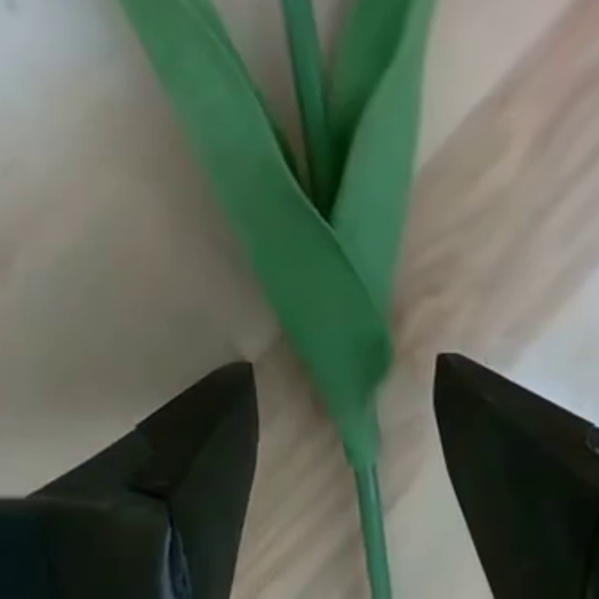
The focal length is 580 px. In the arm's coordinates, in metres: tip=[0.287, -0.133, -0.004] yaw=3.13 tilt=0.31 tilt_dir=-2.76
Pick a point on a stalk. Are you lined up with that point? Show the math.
Stalk: pixel (364, 490)
Going straight down, the gripper lands at: (339, 379)
Error right in the picture ≈ 0.007 m
Error up in the picture ≈ -0.027 m
Picture right, in the arm's axes = (cos(yaw), sin(yaw)) = (cos(3.13), sin(3.13)) = (-1.000, 0.012)
Picture up, in the arm's axes = (-sin(yaw), cos(yaw)) = (-0.012, -1.000)
Move = error right × picture right + error up × picture up = 0.007 × (-1.000, 0.012) + (-0.027) × (-0.012, -1.000) = (-0.007, 0.027) m
Goal = tip + move = (0.287, -0.133) + (-0.007, 0.027) = (0.280, -0.106) m
Distance to move = √((-0.007)² + 0.027²) = 0.028 m
Lined up (within 0.02 m)? 0.028 ≥ 0.02, so no
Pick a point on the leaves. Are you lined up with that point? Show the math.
Leaves: pixel (320, 260)
Going straight down, the gripper lands at: (339, 379)
Error right in the picture ≈ -0.004 m
Error up in the picture ≈ 0.023 m
Picture right, in the arm's axes = (cos(yaw), sin(yaw)) = (cos(3.13), sin(3.13)) = (-1.000, 0.012)
Picture up, in the arm's axes = (-sin(yaw), cos(yaw)) = (-0.012, -1.000)
Move = error right × picture right + error up × picture up = -0.004 × (-1.000, 0.012) + 0.023 × (-0.012, -1.000) = (0.004, -0.023) m
Goal = tip + move = (0.287, -0.133) + (0.004, -0.023) = (0.291, -0.156) m
Distance to move = √(0.004² + (-0.023)²) = 0.023 m
Lined up (within 0.02 m)? 0.023 ≥ 0.02, so no
